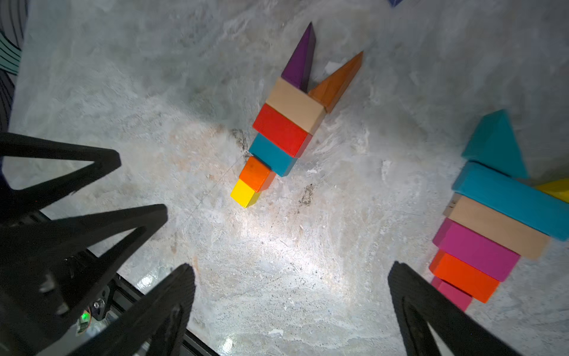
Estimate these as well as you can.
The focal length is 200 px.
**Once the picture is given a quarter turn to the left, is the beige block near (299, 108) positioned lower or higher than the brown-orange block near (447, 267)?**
lower

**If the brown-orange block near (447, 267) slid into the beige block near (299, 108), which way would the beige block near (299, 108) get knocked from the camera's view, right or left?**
left

